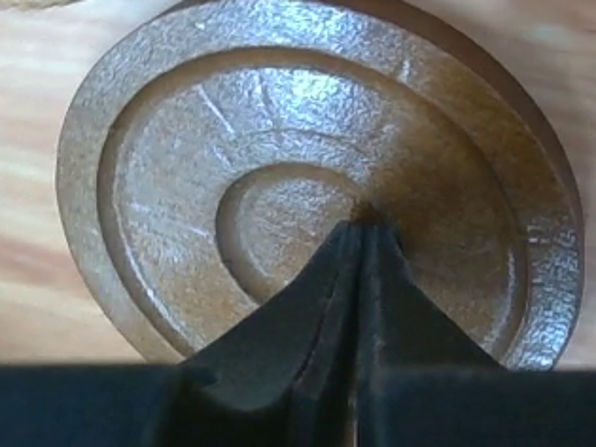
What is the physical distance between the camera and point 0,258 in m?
0.199

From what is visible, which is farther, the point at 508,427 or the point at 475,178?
the point at 475,178

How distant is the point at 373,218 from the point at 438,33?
1.51 inches

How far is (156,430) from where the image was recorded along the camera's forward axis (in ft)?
0.112

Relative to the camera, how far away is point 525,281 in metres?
0.136

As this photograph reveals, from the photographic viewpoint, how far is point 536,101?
0.414 ft

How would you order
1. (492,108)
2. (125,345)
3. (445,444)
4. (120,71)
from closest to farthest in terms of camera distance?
(445,444)
(492,108)
(120,71)
(125,345)

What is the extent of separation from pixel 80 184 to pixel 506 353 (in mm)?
95

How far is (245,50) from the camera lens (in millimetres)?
132

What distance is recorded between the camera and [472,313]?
0.474 feet

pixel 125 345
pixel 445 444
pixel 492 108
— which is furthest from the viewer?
pixel 125 345

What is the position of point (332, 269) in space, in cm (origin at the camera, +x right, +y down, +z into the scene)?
(0.6, 0.7, 11.7)

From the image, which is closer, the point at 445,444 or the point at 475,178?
the point at 445,444

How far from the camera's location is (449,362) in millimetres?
81

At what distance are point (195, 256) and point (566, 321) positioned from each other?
0.077 metres

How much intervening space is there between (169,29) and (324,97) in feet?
0.102

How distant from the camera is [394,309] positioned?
0.098 meters

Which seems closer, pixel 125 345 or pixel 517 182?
pixel 517 182

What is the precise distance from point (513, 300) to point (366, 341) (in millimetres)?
59

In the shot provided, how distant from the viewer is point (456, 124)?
0.412 ft

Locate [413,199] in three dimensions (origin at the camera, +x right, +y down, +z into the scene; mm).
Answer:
(22, -4, 137)

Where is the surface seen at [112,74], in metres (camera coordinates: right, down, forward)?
(-0.035, -0.029, 0.144)

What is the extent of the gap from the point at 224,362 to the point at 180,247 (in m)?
0.081
